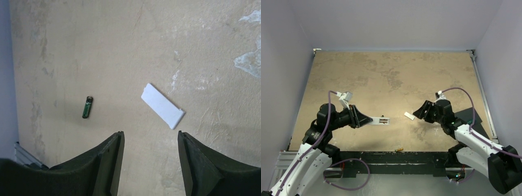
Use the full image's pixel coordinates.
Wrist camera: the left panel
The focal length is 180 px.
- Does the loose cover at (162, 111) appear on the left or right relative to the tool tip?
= right
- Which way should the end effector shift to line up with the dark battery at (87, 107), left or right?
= left
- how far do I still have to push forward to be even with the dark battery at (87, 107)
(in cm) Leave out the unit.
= 12.3
